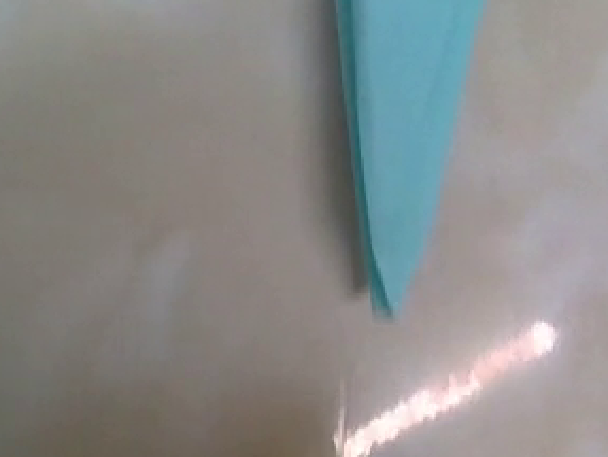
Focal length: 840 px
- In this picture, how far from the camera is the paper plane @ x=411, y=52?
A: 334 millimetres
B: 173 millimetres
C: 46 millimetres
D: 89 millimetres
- D
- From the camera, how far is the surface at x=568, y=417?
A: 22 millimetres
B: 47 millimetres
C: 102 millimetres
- C
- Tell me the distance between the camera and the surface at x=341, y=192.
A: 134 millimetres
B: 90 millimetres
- B
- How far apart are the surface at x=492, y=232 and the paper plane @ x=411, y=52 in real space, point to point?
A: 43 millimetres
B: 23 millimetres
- B
